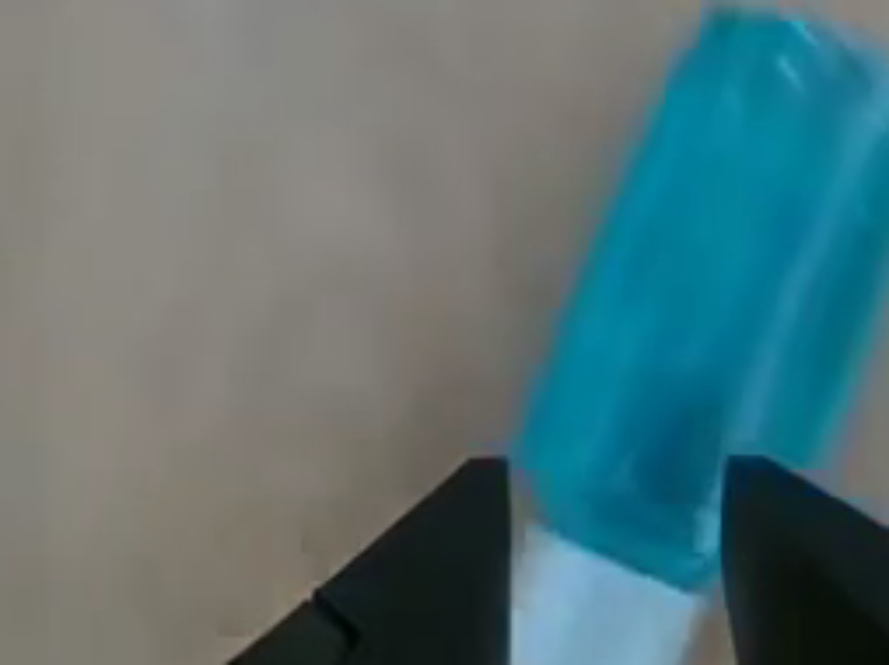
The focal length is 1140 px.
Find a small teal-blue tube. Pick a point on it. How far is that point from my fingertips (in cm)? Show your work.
Where the fingertips would meet: at (611, 496), depth ≈ 11.0 cm
Small teal-blue tube: at (726, 362), depth ≈ 13.7 cm
Ahead = object depth − fingertip depth = 13.7 − 11.0 = 2.7 cm
Right of the fingertips ≈ 1.6 cm
Down from the fingertips ≈ -1.1 cm
Distance = √(ahead² + right² + down²) = √(2.7² + 1.6² + (-1.1)²) = 3.3 cm
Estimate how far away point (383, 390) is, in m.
0.150
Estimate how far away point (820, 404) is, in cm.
14.4
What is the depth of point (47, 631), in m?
0.145
